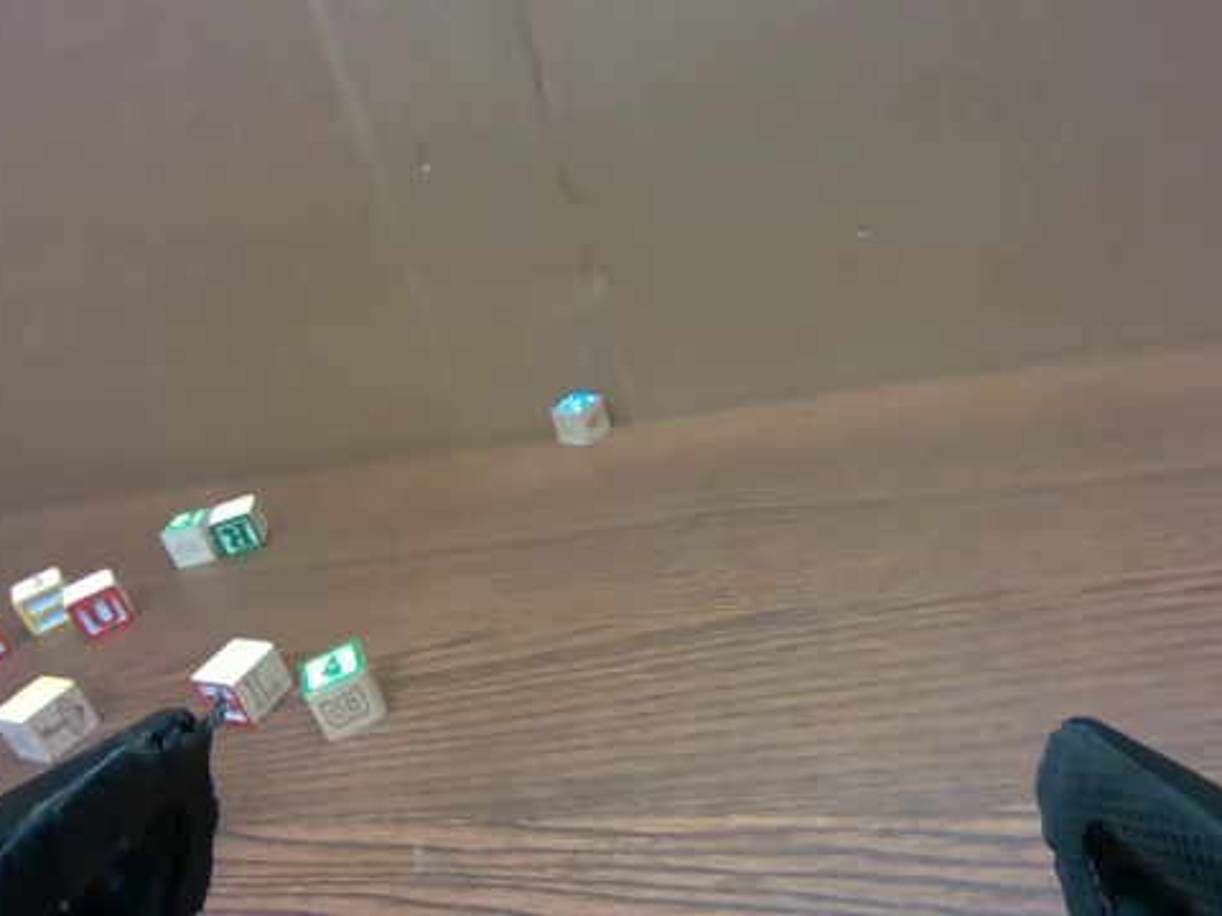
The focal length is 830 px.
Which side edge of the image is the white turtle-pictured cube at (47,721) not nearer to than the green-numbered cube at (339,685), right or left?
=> right
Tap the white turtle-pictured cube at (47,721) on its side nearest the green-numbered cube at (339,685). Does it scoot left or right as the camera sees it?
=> left
